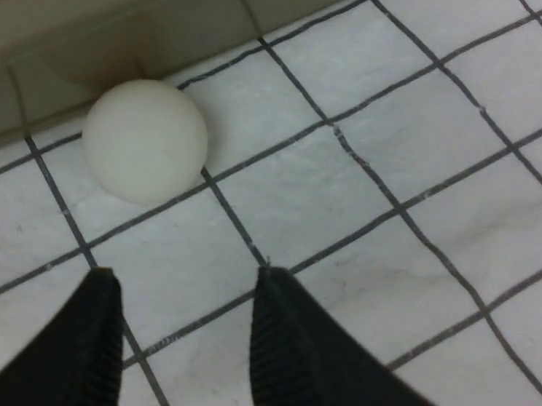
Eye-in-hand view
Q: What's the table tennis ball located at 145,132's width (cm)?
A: The table tennis ball located at 145,132 is roughly 3.8 cm across.
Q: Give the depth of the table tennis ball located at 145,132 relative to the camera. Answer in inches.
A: From the viewpoint of this photo, the table tennis ball located at 145,132 is 7.7 in away.
